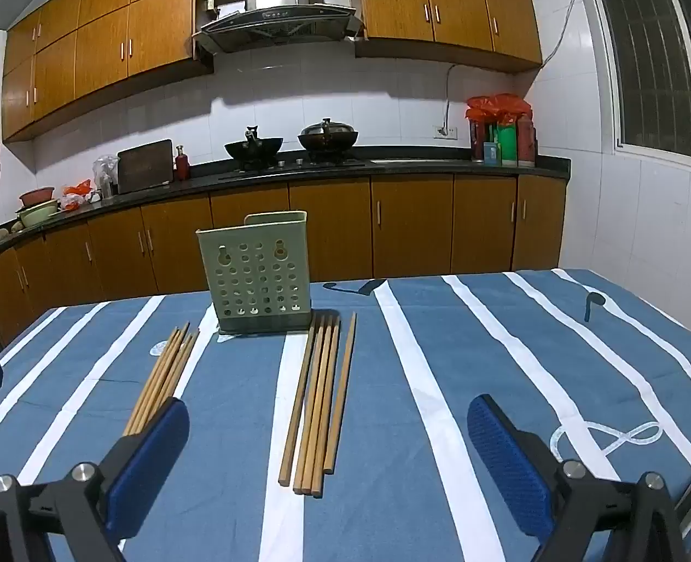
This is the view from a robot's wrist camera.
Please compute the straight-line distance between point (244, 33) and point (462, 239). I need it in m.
1.67

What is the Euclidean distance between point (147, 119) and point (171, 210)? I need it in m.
0.93

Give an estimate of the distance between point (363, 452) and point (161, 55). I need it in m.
2.06

